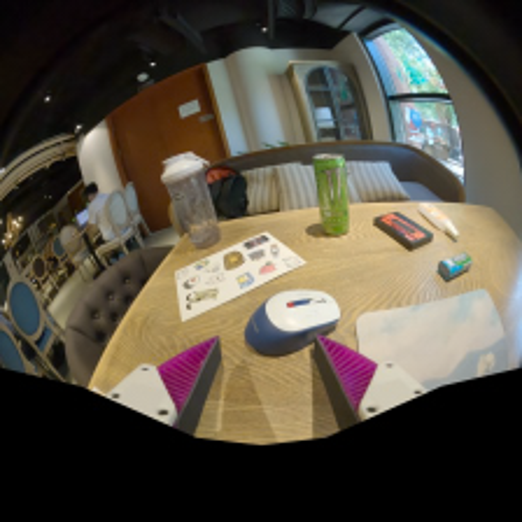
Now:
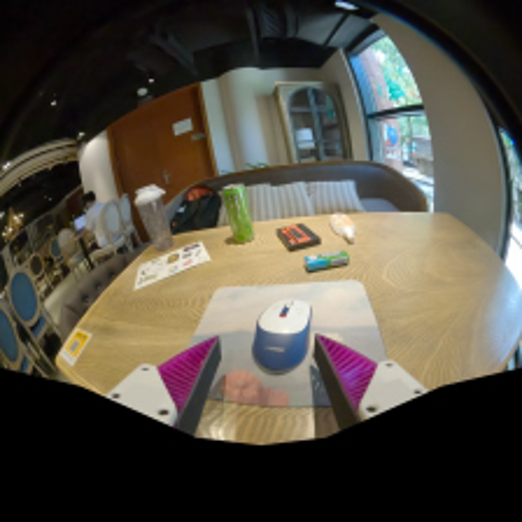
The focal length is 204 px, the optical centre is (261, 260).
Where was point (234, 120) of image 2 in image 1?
[245, 99]
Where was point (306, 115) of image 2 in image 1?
[324, 94]
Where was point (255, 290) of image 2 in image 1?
[410, 312]
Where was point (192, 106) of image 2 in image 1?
[198, 87]
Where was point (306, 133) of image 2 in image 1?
[325, 113]
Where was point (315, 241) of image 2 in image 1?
[428, 237]
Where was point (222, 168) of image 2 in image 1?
[235, 149]
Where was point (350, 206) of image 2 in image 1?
[395, 190]
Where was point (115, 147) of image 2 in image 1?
[116, 136]
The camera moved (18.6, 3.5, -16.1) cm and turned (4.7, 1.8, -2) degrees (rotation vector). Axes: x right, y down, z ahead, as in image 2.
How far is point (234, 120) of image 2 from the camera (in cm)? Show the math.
In image 1: (245, 99)
Lens distortion: too large to triangulate
Estimated depth ≈ 236.3 cm
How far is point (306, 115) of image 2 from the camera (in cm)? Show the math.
In image 1: (324, 94)
Lens distortion: too large to triangulate
Estimated depth ≈ 206.0 cm
